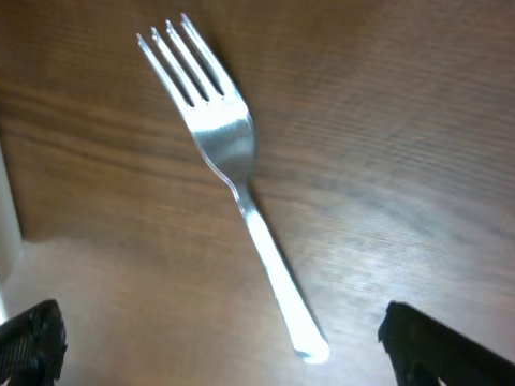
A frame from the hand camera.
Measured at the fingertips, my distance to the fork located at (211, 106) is 8.6 cm.
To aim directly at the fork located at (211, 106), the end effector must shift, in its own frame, up.
